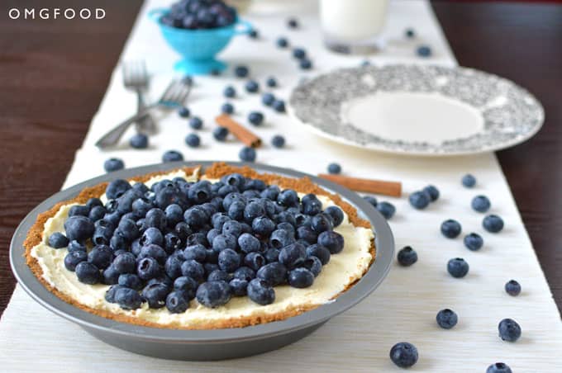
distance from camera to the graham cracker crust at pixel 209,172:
37 in
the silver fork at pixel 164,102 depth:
47 in
